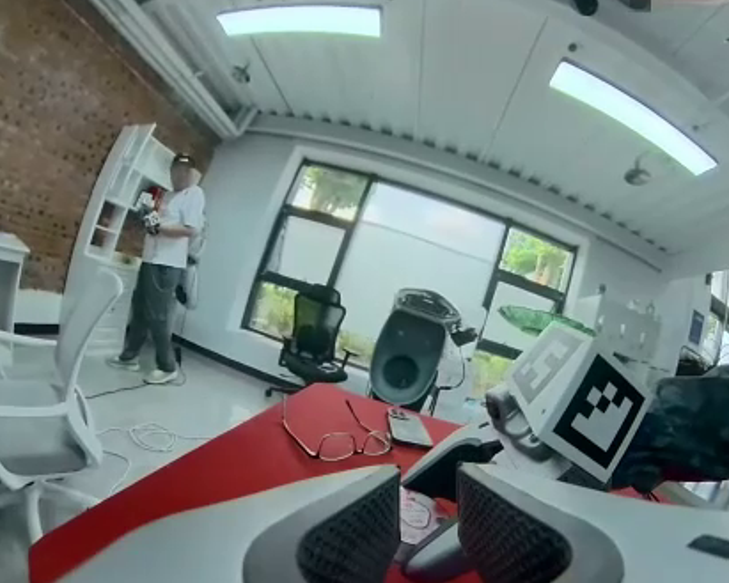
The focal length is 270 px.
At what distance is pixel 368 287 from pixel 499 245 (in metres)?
1.635

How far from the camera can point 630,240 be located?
2204 millimetres

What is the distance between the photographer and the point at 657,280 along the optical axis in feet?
7.023

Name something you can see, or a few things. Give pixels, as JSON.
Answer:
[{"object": "white chair", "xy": [22, 424]}]

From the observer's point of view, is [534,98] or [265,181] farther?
[265,181]

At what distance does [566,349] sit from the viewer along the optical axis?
13.6 centimetres

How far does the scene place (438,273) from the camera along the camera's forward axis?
3014 millimetres

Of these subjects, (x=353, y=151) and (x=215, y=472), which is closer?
(x=215, y=472)

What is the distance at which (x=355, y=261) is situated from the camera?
320.2cm

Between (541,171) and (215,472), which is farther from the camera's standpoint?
(541,171)

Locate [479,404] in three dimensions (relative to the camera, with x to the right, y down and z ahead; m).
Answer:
(1.181, 1.196, 2.464)

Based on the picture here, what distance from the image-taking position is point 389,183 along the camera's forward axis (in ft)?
10.651

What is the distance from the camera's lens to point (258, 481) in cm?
23.7

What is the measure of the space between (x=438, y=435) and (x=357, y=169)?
3.345 m

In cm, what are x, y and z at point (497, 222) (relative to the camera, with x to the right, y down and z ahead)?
(156.2, -88.7, 296.4)

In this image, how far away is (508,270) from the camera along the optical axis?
2.847 meters

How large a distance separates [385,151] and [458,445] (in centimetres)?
315.8

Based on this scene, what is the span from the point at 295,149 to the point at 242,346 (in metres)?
2.373
